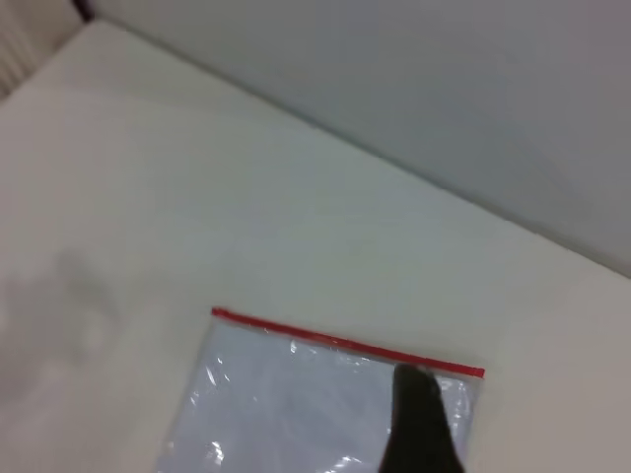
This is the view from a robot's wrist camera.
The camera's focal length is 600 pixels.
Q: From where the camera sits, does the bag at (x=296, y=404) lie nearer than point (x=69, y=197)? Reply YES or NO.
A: YES.
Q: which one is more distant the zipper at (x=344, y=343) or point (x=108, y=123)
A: Point (x=108, y=123).
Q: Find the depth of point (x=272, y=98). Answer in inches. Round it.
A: About 33 in.
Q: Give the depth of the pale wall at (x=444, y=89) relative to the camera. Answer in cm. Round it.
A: About 60 cm.
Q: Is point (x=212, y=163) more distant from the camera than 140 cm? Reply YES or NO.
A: NO.
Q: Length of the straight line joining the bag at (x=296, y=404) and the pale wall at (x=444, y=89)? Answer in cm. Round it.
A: About 37 cm.
